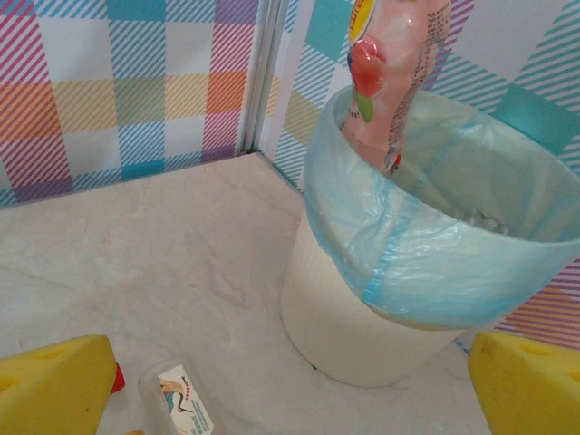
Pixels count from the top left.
Q1. what is distance of the point at (207, 297) to the camera
In cm, please. Use a full sentence.
A1. The z-distance from the camera to the point at (207, 297) is 50.3 cm.

Q2. the pink bottle at (397, 63) further than 40 cm from cam
Answer yes or no.
A2. no

Q3. How much distance separates the camera from the point at (285, 287)? In cm, please. Use a full sentence.
A3. The point at (285, 287) lies at roughly 46.8 cm from the camera.

Q4. Compute the depth of the point at (85, 302) in camera coordinates. In cm, please. Use a full sentence.
A4. From the look of it, the point at (85, 302) is 45.6 cm from the camera.

Q5. Which is at a greater distance from the camera, the point at (488, 221) or the point at (376, 35)? Use a full sentence.
A5. Seen from the camera, of the point at (488, 221) and the point at (376, 35) the further one is the point at (488, 221).

